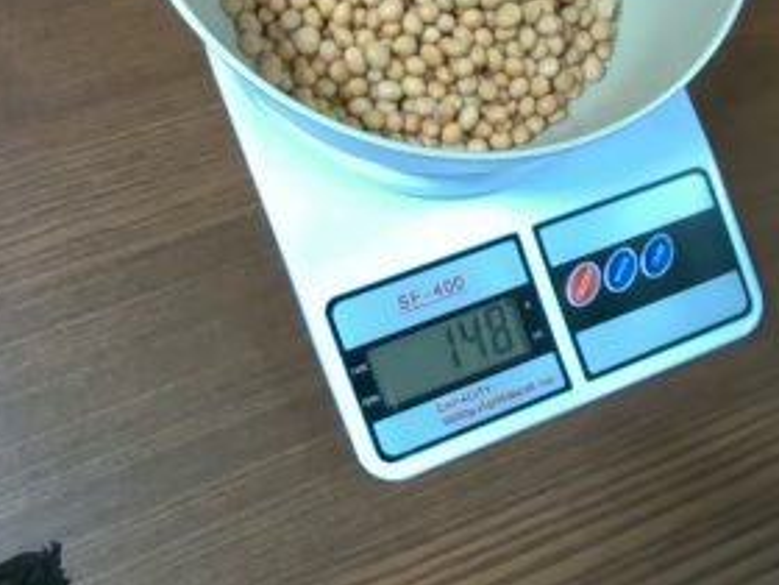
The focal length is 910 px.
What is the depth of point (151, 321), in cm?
29.4
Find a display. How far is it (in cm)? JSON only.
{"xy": [477, 341], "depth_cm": 29.9}
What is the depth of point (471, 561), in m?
0.302
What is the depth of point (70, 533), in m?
0.279
